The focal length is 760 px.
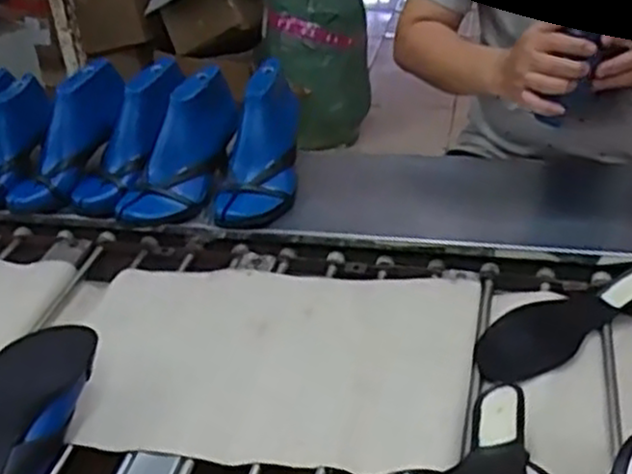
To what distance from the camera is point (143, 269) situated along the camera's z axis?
39.72 inches

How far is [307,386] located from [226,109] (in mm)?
480

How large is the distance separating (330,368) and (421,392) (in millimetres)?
103

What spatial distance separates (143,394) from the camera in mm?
806

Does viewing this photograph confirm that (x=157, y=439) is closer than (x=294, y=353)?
Yes

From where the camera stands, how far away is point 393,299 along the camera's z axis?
0.93 m

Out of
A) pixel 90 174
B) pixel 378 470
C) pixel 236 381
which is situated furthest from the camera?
pixel 90 174

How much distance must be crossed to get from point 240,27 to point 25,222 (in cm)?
193.7

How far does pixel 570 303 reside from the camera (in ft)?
2.94

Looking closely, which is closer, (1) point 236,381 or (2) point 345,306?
(1) point 236,381

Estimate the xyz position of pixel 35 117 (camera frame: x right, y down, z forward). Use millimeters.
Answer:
(-445, -190, 1190)

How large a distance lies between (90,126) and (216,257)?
29.9cm

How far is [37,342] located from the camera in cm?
75.7

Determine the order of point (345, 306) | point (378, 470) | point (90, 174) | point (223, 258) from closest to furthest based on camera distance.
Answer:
point (378, 470) → point (345, 306) → point (223, 258) → point (90, 174)

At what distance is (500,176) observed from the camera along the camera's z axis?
3.972 ft

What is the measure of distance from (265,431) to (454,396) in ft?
0.64

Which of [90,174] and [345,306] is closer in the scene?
[345,306]

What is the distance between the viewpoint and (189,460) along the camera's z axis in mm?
741

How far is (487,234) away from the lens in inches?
48.13

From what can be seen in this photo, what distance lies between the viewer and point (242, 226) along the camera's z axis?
1034 mm

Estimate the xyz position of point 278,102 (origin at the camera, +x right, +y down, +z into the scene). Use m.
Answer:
(-0.053, -0.192, 1.089)

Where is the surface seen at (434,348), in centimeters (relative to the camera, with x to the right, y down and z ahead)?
(13.1, 12.3, 85.1)

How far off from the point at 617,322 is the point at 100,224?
698mm
